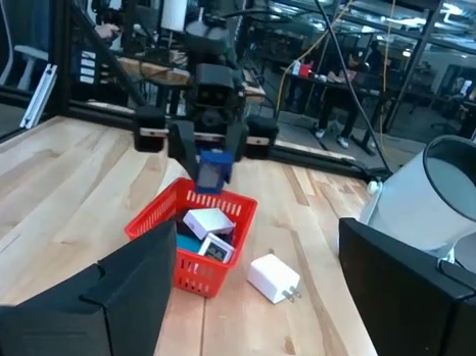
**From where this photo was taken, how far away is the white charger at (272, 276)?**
354 mm.

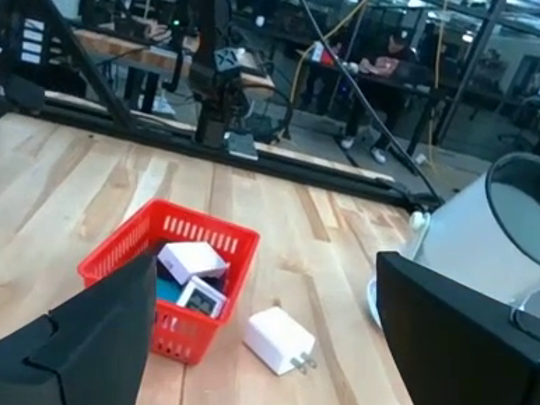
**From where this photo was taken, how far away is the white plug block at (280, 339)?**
355 mm.

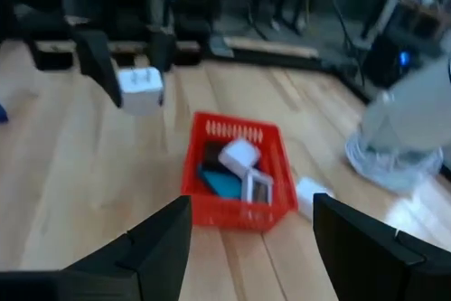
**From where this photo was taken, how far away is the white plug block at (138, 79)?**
268 mm.

